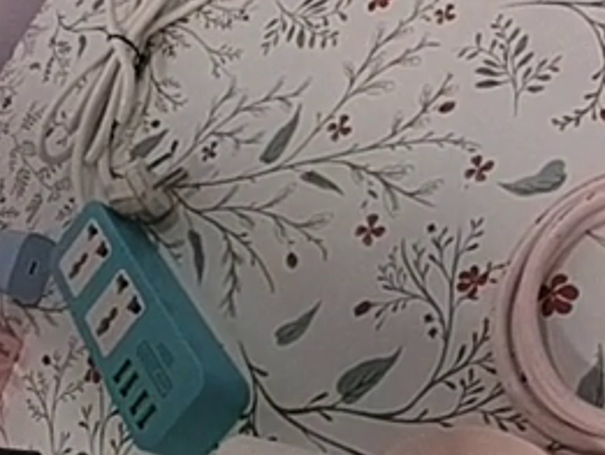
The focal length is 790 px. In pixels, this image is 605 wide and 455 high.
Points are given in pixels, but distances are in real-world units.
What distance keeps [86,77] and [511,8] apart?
33.0cm

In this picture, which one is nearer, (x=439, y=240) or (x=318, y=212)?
(x=439, y=240)

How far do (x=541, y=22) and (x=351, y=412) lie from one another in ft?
0.618

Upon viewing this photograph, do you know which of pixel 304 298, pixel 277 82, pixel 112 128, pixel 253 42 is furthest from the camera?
pixel 112 128

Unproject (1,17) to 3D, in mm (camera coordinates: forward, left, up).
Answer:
(701, 285, 204)

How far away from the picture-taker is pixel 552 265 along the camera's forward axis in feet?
0.932

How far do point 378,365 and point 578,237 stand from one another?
3.69 inches

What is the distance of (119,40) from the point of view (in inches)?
19.35

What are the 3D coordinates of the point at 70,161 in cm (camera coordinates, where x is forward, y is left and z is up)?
(51.4, 15.4, 4.6)

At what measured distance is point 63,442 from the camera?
1.355ft

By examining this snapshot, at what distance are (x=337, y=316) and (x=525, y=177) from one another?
98 millimetres

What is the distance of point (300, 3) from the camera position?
0.442 meters

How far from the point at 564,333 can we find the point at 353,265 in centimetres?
10.2

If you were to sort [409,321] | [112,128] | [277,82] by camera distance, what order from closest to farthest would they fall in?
[409,321], [277,82], [112,128]

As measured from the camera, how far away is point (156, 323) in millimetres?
355

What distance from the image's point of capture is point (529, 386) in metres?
0.264

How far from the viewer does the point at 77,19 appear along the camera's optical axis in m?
0.614

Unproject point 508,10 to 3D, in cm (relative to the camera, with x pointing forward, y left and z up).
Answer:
(34.8, -9.3, 10.1)

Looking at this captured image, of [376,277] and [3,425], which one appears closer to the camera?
[376,277]

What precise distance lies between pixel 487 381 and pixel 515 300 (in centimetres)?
3.2

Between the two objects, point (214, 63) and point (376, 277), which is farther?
point (214, 63)

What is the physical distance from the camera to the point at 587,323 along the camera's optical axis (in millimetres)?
266

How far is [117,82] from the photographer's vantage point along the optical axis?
1.626ft
